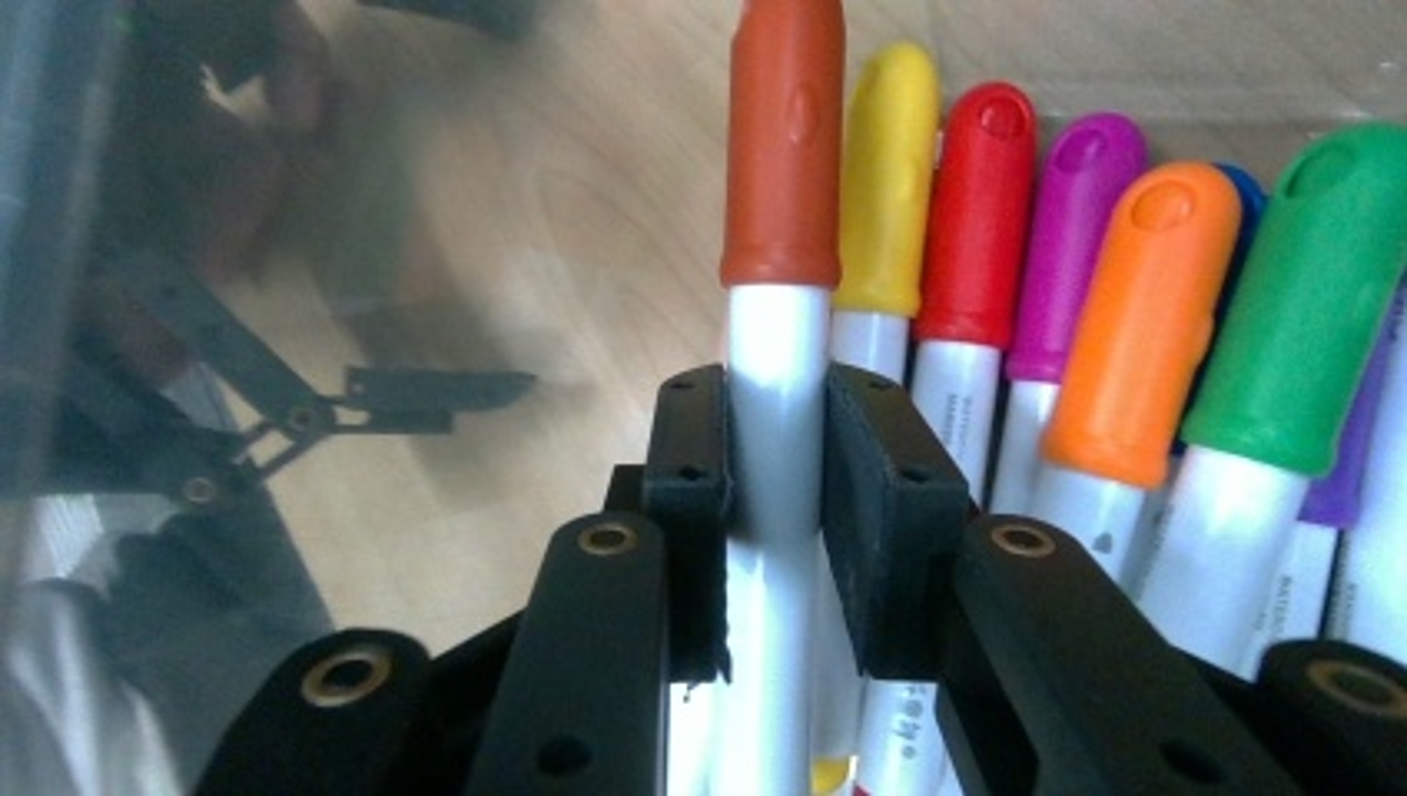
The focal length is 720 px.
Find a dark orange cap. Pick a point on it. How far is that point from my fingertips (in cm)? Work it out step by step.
Where the fingertips would meet: pixel (759, 439), depth ≈ 11.2 cm
Dark orange cap: pixel (788, 150), depth ≈ 9.7 cm
Forward = object depth - fingertip depth = 9.7 - 11.2 = -1.5 cm
Right of the fingertips ≈ 0.3 cm
Down from the fingertips ≈ -4.0 cm
Total distance = sqrt(forward^2 + right^2 + down^2) = sqrt((-1.5)^2 + 0.3^2 + (-4.0)^2) = 4.3 cm
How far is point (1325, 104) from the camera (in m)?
0.12
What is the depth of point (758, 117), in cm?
9.8
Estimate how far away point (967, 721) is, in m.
0.07
